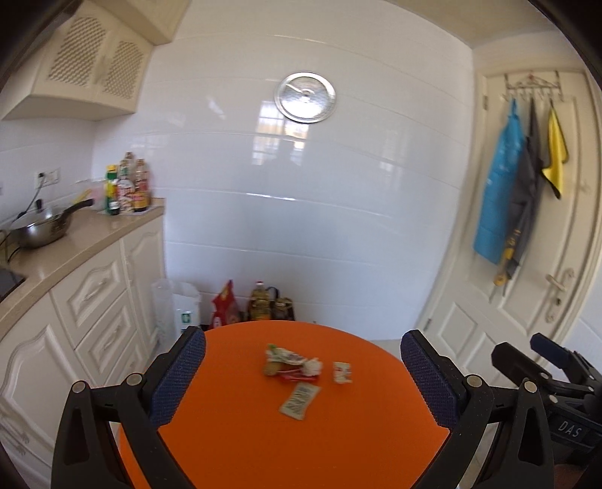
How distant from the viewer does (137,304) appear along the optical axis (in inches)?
33.22

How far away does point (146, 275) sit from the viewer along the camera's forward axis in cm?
94.5

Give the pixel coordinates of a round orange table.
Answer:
[338, 443]

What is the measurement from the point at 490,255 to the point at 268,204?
46.41 inches

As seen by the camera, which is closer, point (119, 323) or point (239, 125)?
point (119, 323)

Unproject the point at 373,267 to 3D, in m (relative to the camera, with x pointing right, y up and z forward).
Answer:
(0.466, -0.069, 1.479)

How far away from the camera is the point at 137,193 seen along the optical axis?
3.098ft

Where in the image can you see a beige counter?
[75, 240]

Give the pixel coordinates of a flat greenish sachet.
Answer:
[300,401]

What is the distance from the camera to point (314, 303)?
5.043 feet

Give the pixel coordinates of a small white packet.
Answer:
(341, 372)

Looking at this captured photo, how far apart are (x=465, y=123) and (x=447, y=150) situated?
11.32 inches

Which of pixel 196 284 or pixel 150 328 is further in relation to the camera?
pixel 196 284

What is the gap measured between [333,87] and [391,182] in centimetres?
63.4

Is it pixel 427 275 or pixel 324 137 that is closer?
pixel 324 137

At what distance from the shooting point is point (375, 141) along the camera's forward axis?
1.155 meters

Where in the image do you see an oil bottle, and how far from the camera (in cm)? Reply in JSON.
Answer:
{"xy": [263, 301], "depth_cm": 129.4}

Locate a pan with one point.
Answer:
[41, 225]

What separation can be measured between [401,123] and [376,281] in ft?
3.345

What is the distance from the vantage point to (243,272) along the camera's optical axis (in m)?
1.385

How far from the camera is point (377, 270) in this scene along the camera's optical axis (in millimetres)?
1492

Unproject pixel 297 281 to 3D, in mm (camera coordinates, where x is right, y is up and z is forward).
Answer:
(-20, -149, 1454)

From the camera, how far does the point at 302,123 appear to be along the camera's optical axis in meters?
1.081
